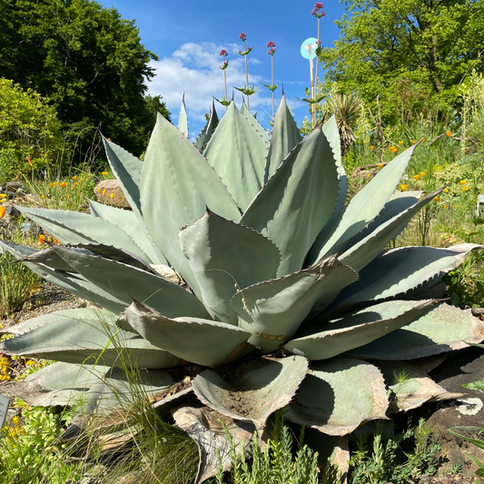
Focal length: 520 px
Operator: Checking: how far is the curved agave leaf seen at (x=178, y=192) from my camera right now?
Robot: Roughly 122 centimeters from the viewpoint.
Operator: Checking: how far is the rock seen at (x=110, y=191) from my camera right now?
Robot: Roughly 352 centimeters from the viewpoint.
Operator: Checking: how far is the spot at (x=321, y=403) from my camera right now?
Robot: Roughly 117 centimeters from the viewpoint.
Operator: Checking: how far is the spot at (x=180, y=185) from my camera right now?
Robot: Roughly 122 centimeters from the viewpoint.
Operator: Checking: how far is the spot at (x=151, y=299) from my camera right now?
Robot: Roughly 120 centimeters from the viewpoint.
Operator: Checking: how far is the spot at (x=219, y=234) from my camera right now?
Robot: Roughly 112 centimeters from the viewpoint.
